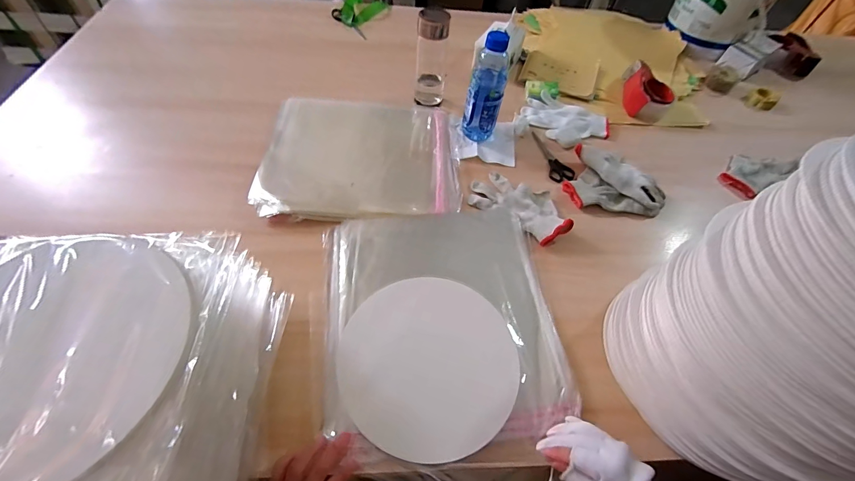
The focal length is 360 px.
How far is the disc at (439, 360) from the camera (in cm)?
49.0
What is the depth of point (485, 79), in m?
0.673
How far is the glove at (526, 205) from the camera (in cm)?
65.8
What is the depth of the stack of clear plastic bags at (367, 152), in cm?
70.7
